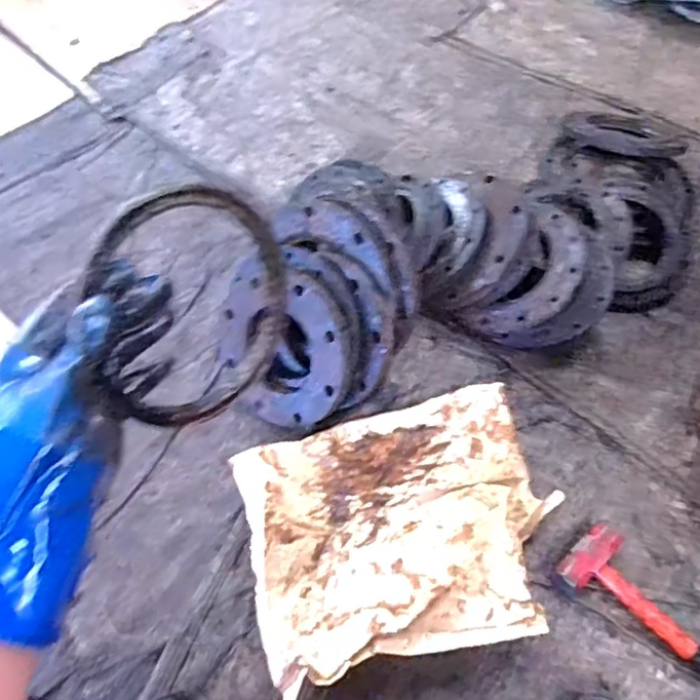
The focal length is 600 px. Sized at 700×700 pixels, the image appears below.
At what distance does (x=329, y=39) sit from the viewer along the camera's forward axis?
1.424 metres

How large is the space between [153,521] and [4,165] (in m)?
0.828

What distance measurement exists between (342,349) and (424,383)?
18.3 cm

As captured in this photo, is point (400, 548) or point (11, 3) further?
point (11, 3)

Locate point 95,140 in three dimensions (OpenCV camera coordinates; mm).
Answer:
(-529, -437, 1248)

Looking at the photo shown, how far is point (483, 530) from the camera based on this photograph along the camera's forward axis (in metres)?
0.750

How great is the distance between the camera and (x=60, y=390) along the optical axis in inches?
13.93

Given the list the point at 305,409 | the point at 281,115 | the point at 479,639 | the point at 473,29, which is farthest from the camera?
the point at 473,29

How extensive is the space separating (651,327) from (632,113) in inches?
18.98

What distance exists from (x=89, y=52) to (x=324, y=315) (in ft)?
3.353

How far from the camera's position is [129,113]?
128.9 centimetres

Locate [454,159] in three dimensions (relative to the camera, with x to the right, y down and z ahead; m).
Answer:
(0.210, -0.384, 1.209)

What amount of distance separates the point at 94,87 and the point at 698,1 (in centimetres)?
140.3

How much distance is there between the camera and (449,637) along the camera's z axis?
699mm

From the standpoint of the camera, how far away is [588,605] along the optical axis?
2.481 feet

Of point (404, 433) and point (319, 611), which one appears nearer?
point (319, 611)

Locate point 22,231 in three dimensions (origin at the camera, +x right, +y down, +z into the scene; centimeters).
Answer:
(-60.0, -21.7, 109.7)

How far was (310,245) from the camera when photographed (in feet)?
2.842

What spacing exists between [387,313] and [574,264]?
0.320 metres

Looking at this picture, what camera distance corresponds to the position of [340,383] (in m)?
0.810

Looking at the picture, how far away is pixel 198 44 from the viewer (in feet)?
4.655

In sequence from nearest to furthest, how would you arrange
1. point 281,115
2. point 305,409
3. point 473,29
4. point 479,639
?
point 479,639, point 305,409, point 281,115, point 473,29

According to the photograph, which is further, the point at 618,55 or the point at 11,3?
the point at 11,3
